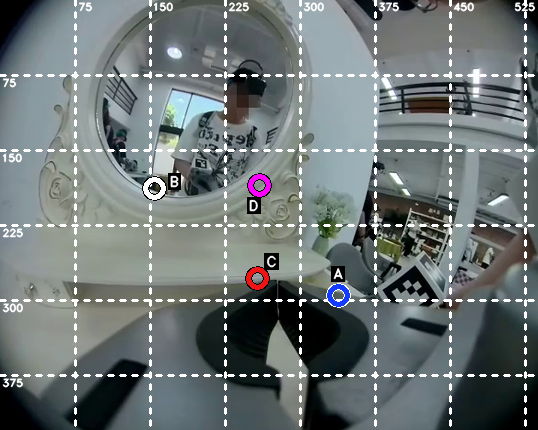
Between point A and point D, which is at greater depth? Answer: point D
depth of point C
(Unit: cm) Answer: 23.8 centimetres
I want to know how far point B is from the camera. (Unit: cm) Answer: 24.0 centimetres
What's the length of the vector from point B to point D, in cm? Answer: 22.3 centimetres
